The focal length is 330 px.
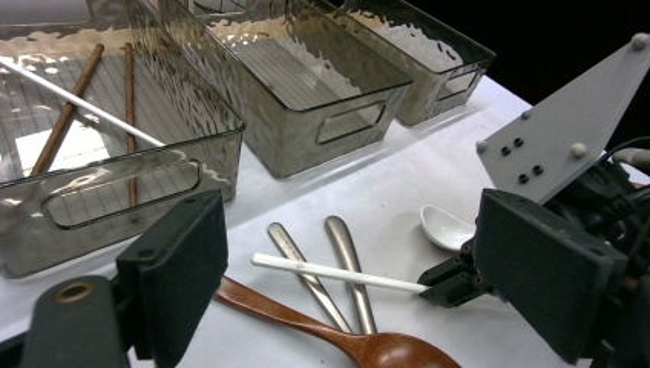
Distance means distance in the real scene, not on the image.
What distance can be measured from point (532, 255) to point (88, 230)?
0.740 ft

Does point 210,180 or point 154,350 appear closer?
point 154,350

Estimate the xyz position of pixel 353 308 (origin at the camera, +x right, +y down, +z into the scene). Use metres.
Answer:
(0.020, 0.088, 0.235)

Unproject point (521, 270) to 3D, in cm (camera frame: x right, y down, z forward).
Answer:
(4.7, 2.0, 7.8)

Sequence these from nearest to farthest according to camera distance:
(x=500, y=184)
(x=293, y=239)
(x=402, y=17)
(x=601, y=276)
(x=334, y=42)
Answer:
(x=601, y=276) < (x=500, y=184) < (x=293, y=239) < (x=334, y=42) < (x=402, y=17)

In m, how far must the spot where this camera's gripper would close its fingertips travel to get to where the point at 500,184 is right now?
0.103

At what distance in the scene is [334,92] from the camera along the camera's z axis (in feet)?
1.369

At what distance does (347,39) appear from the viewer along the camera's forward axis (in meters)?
0.372

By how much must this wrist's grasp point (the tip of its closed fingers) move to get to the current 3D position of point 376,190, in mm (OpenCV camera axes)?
(41, -1, 209)

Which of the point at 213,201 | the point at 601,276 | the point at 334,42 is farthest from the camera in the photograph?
the point at 334,42

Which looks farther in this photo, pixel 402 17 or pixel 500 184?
pixel 402 17

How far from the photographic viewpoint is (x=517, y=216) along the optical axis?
0.079 meters

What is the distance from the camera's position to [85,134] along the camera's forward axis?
279mm

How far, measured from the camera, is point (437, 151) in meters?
0.393

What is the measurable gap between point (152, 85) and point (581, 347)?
0.387 meters

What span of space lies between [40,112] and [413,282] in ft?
1.134

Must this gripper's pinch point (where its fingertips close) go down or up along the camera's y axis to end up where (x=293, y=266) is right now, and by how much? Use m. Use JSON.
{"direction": "down", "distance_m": 0.049}

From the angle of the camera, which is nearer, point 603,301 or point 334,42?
point 603,301

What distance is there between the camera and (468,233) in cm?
30.4

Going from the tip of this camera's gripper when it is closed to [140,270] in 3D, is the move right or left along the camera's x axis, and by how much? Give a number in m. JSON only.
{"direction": "left", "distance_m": 0.044}

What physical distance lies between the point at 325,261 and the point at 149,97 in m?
0.241

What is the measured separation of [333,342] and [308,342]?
2.1cm

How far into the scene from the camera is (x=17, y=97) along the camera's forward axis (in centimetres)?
29.0

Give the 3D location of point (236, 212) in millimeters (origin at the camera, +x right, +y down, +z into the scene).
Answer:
(-71, 22, 268)

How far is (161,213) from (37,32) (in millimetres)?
259

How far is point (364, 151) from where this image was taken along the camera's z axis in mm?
359

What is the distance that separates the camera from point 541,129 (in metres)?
0.166
